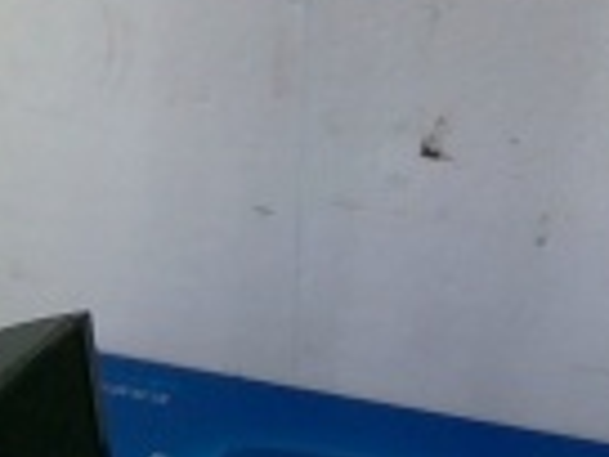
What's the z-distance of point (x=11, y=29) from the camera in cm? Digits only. 32.6
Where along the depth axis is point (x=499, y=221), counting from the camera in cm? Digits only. 29.4
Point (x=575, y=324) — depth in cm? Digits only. 29.4
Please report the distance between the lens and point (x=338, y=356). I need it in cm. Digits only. 32.0
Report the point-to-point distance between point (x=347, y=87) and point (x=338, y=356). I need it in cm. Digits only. 8.7
